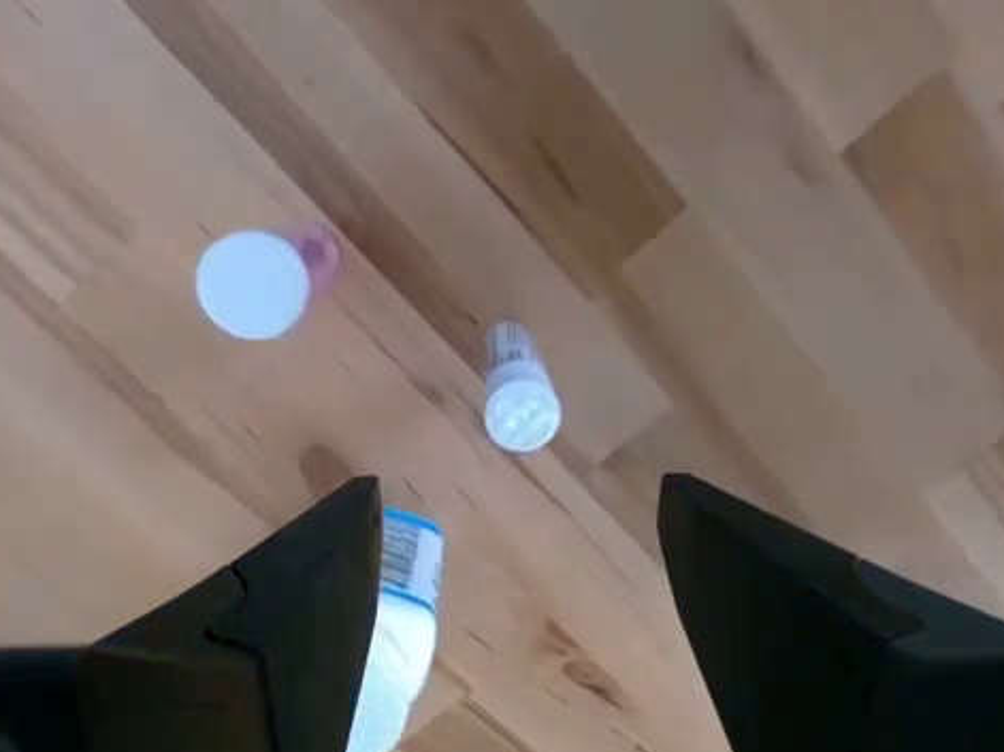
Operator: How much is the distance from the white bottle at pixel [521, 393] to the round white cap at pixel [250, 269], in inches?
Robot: Approximately 2.8 in.
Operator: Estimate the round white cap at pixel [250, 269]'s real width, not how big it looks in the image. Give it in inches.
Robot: 1.0 in or so.
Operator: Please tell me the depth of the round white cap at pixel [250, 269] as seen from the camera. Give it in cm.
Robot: Roughly 16.5 cm from the viewpoint.
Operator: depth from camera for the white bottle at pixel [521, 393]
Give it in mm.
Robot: Maybe 162 mm.
